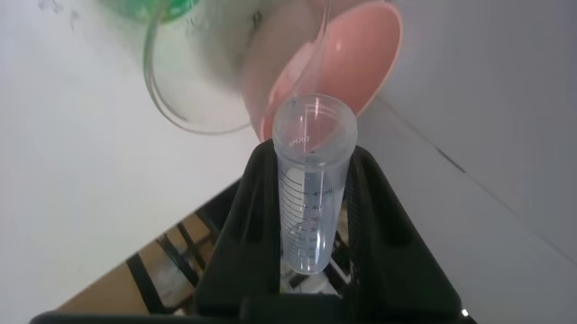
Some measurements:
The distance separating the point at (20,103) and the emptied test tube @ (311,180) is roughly 18.1 cm.
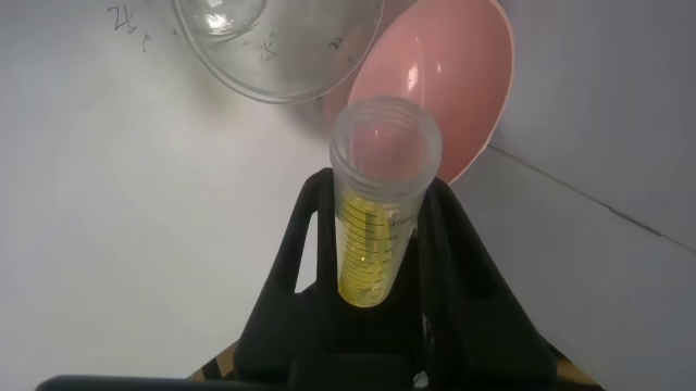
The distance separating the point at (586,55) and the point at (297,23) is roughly 22.8 cm.
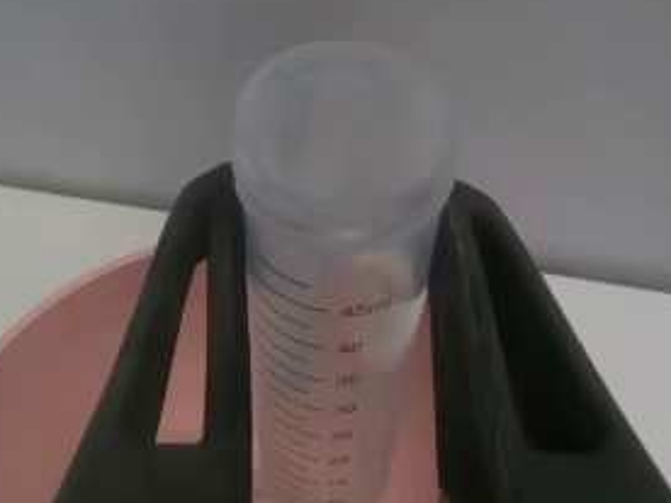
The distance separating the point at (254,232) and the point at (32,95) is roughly 21.7 cm.
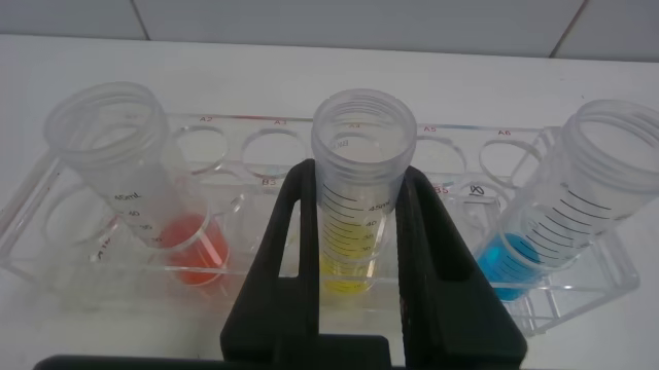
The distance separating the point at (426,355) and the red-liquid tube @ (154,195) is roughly 8.8 cm.
